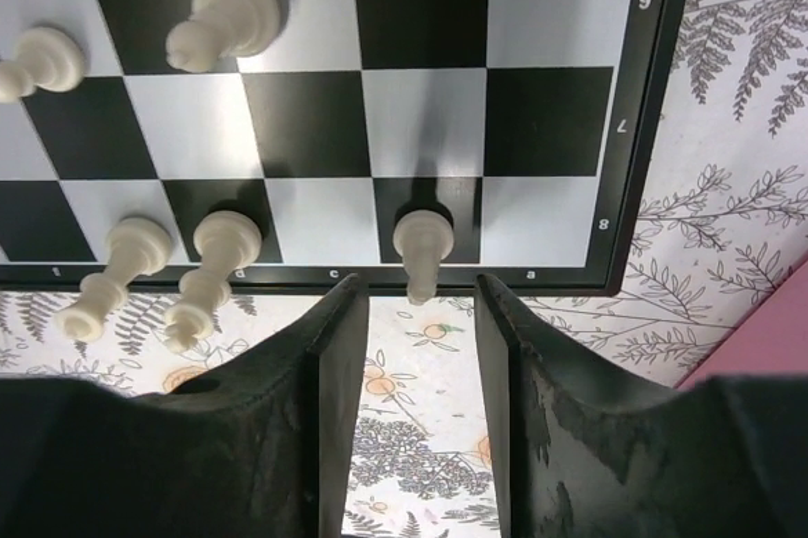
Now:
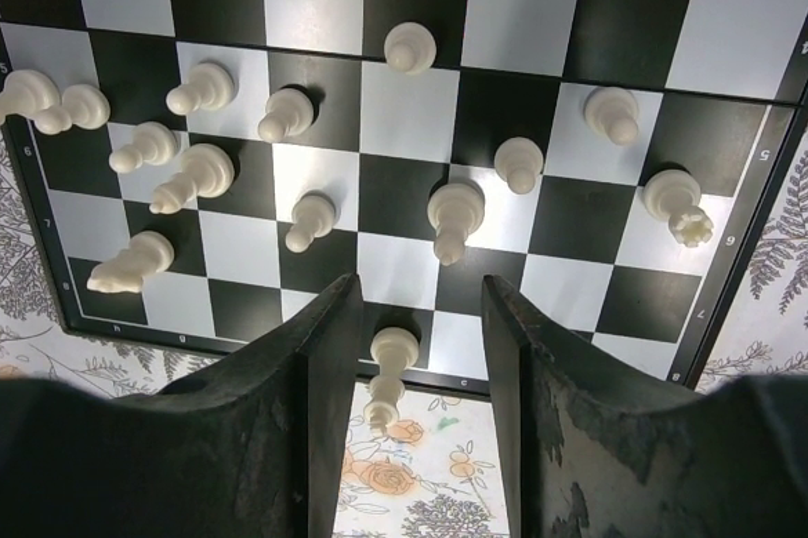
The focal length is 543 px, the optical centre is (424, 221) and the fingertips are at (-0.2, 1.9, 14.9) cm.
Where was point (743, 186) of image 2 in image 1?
out of view
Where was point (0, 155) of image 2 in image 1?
out of view
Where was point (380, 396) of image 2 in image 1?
[187, 297]
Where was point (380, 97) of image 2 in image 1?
out of view
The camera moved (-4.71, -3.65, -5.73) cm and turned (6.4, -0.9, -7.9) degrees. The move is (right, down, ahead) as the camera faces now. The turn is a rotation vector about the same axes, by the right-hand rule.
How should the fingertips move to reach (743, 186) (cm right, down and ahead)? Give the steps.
In image 1: out of view, so can't triangulate
Estimated depth ≈ 17.7 cm
Right of the camera = (x - centre x) × depth / focal length = (743 - 424) × 17.7 / 543 = 10.4 cm
Down from the camera = (y - centre y) × depth / focal length = (186 - 221) × 17.7 / 543 = -1.1 cm
From the fingertips = (right, down, depth) - fingertips = (10.4, -1.1, 17.7) - (-0.2, 1.9, 14.9) = (10.6, -3.0, 2.8) cm
Between the fingers? no
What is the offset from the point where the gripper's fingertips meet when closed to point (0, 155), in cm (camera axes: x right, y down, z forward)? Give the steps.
In image 1: out of view, so can't triangulate
Estimated depth ≈ 22.9 cm
Right of the camera ≈ -18.1 cm
Down from the camera ≈ -2.8 cm
From the fingertips = (right, down, depth) - fingertips = (-18.1, -2.8, 22.9) - (-0.2, 1.9, 14.9) = (-17.9, -4.7, 8.0) cm
Between the fingers? no
